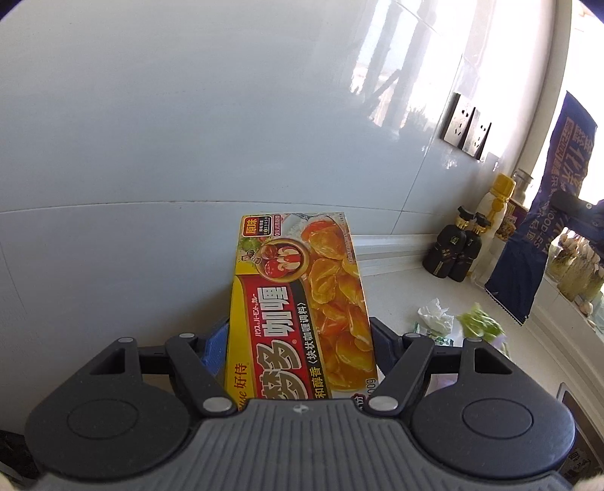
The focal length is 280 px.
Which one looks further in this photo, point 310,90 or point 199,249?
point 199,249

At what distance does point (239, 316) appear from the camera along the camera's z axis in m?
0.116

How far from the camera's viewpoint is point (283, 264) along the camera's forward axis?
13.4cm

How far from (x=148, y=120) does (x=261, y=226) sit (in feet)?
0.611

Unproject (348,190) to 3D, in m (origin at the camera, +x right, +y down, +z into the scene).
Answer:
(0.059, -0.080, 0.386)

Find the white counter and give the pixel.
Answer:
(408,287)

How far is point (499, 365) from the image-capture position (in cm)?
6.5

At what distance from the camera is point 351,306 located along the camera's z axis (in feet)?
0.394

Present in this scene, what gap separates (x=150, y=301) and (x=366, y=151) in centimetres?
37.0

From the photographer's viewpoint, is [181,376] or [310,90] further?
[310,90]

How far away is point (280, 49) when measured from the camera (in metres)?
0.230

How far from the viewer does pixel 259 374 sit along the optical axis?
9.8 centimetres

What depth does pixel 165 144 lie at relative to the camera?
0.238 meters

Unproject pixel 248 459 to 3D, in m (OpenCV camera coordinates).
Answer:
(-0.011, 0.040, 0.038)

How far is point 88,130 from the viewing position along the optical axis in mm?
184

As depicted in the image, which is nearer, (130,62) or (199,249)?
(130,62)

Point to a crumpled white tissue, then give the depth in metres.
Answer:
(436,315), 0.365 metres

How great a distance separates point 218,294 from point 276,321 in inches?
11.59

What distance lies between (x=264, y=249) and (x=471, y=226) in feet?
1.716
